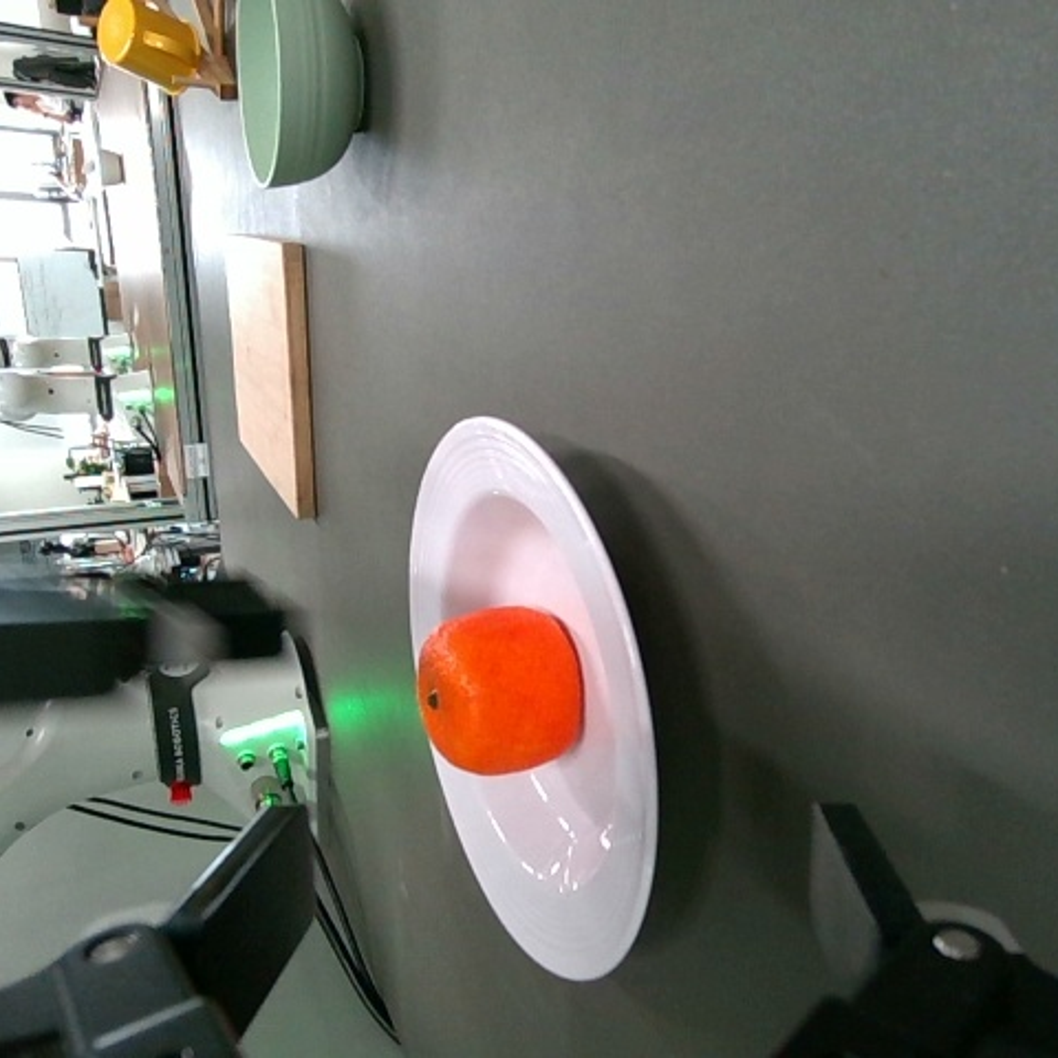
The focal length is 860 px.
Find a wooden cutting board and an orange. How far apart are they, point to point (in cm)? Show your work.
Wooden cutting board: at (270, 342), depth ≈ 78.2 cm
Orange: at (499, 671), depth ≈ 32.3 cm
Difference in the image plane ≈ 35.0 cm
Depth difference = 78.2 − 32.3 = 45.9 cm
Straight-line distance = √(difference in the image plane² + depth difference²) = √(35.0² + 45.9²) = 57.7 cm
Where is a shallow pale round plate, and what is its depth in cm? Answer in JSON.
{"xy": [558, 836], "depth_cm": 34.7}
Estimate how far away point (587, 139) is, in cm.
30.3
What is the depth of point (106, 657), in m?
0.338
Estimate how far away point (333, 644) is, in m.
0.754
